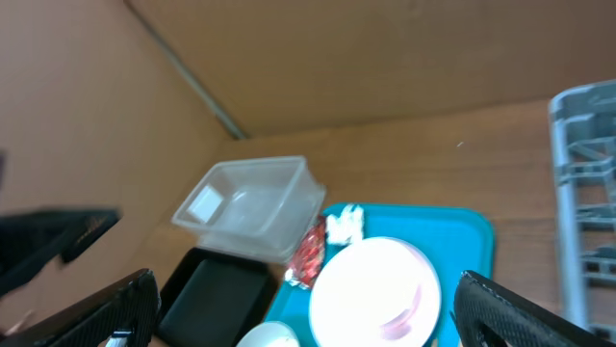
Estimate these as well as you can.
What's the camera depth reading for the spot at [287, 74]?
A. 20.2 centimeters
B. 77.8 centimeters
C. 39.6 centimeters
B
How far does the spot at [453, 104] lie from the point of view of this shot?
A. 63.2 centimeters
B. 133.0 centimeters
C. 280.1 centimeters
A
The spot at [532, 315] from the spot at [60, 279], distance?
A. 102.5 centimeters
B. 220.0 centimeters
A
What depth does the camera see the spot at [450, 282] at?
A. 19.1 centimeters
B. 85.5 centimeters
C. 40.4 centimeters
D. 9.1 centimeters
C
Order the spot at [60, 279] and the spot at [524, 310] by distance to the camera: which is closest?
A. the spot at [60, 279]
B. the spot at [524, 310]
B
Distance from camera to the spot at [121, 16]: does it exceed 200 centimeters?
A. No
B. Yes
A
